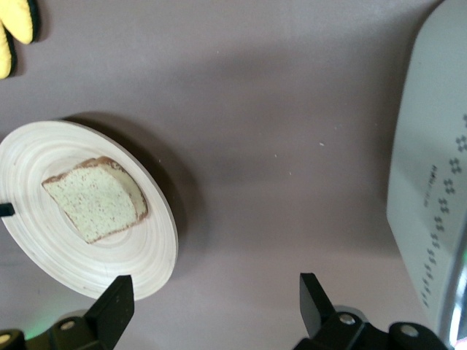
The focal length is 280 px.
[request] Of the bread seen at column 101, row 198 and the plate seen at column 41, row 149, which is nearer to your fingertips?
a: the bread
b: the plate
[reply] a
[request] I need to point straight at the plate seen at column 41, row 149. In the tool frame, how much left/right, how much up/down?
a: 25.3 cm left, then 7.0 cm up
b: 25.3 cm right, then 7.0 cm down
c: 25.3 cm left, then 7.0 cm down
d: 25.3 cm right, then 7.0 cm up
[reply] a
